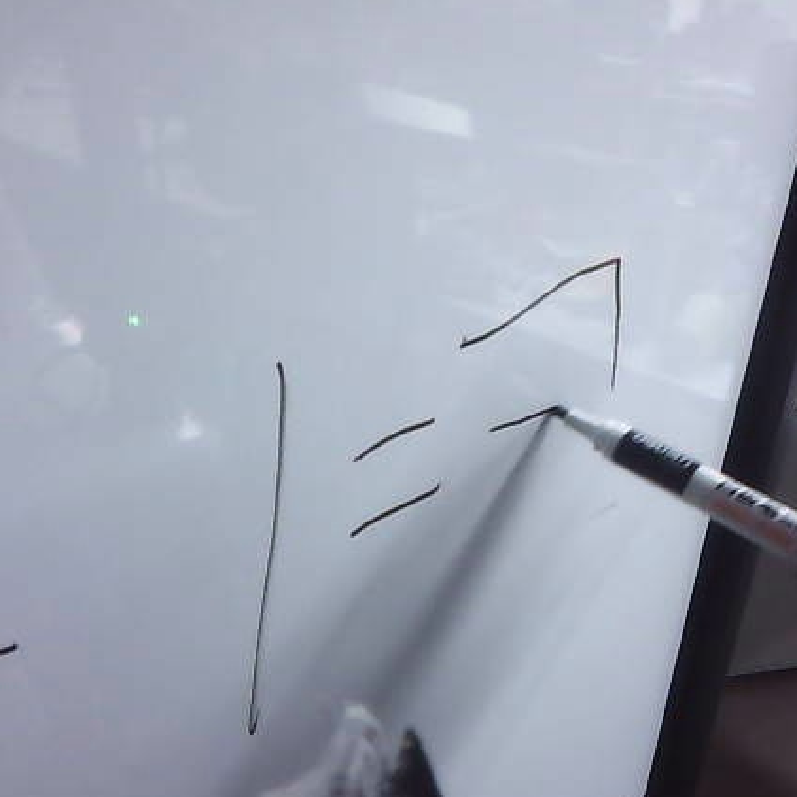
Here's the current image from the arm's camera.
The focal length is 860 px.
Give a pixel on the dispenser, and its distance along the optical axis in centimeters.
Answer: I don't see the dispenser anywhere in the frame.
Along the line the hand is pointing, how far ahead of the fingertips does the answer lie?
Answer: 24.8 cm.
